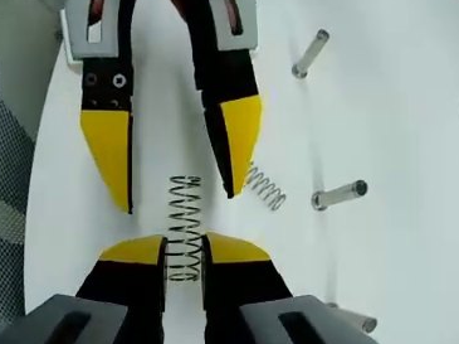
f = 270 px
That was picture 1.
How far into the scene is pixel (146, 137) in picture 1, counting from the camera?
The camera is separated from pixel (146, 137) in picture 1 by 7.8in.
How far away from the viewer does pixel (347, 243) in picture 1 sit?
Relative to the camera, pixel (347, 243) in picture 1 sits at a depth of 8.3in.
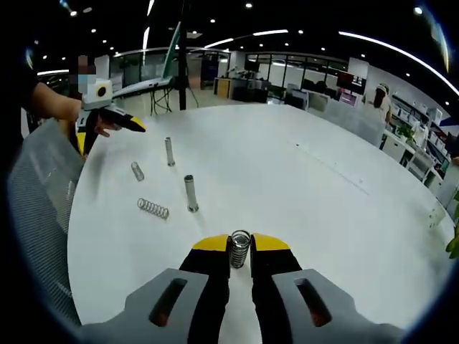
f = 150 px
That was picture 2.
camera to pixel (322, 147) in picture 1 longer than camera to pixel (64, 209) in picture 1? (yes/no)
yes
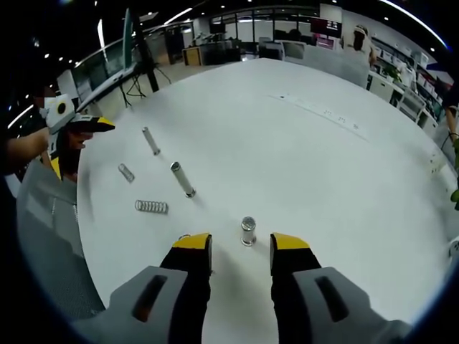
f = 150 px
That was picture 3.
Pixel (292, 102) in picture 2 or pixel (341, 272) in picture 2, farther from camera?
Between pixel (341, 272) in picture 2 and pixel (292, 102) in picture 2, the one that lies farther from the camera is pixel (292, 102) in picture 2.
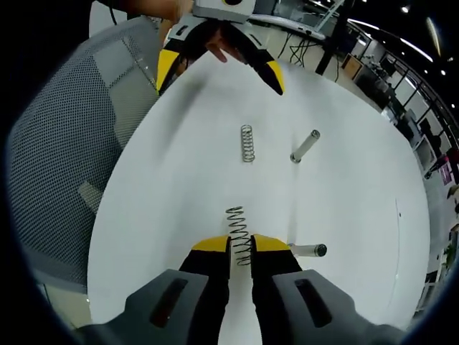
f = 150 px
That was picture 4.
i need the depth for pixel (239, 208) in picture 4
The estimated depth of pixel (239, 208) in picture 4 from the camera is 6.3in.
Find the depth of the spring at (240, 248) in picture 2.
Along the camera's viewing axis, the spring at (240, 248) in picture 2 is 4.4in out.
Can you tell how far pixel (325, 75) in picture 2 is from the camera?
The depth at pixel (325, 75) in picture 2 is 151.8in.
